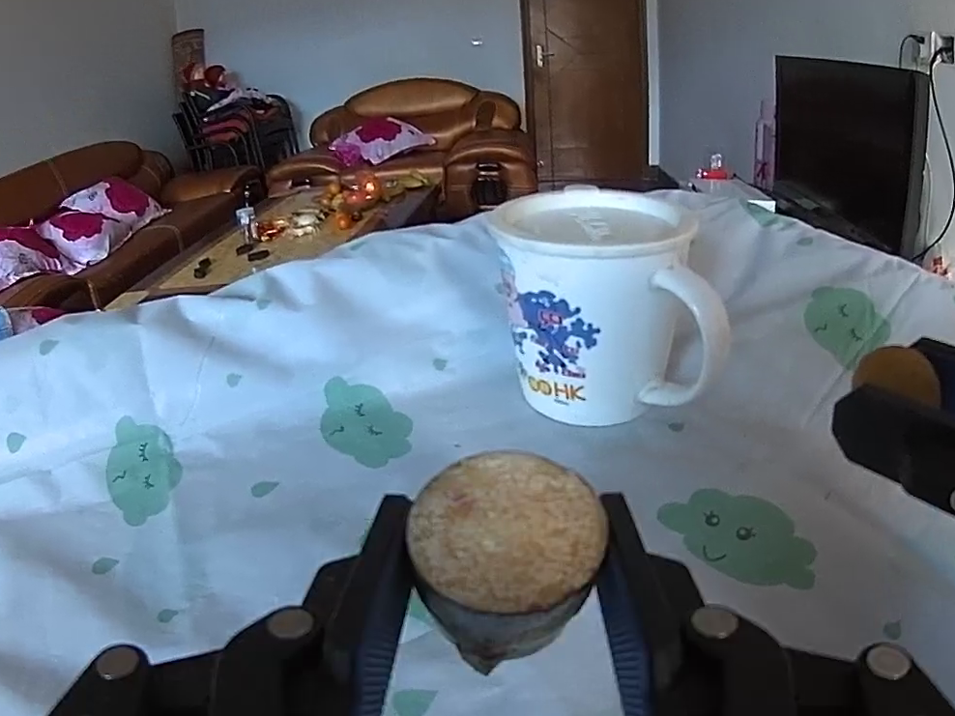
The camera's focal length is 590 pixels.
Check whether the width of the printed mug is under 42 mm. Return JSON. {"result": false}
Estimate the camera's range to the printed mug. Report lengths in millimeters. Return JSON. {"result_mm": 239}
How far is the printed mug at (x=596, y=278) from the cloth at (x=151, y=474) (millimeters)? Return JSON. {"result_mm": 235}
